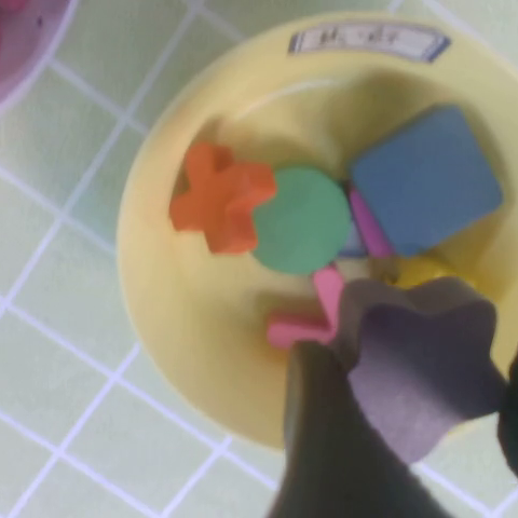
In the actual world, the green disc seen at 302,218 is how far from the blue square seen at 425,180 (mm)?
38 mm
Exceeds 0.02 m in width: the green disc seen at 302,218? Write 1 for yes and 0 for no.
1
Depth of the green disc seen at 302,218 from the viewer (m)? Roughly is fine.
0.21 m
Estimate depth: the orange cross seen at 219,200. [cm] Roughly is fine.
20 cm
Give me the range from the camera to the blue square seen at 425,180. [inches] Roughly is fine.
8 in
